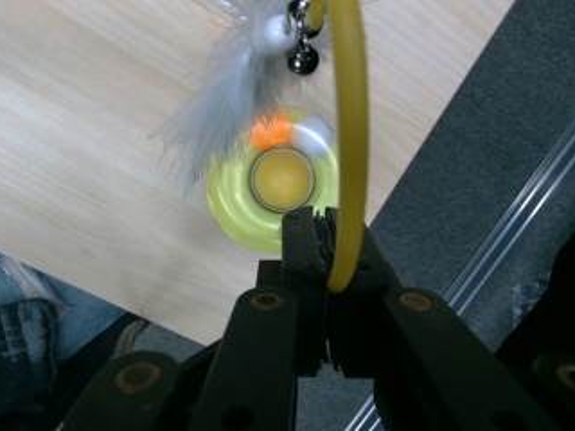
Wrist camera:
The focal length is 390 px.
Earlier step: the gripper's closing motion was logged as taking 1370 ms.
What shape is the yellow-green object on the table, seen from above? It is round, like a ring with a circular center.
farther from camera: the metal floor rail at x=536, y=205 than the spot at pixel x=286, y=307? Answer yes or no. Yes.
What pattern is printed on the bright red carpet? The carpet is dark grey, not red.
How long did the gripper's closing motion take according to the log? 1370 ms
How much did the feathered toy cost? The photo can't tell us that.
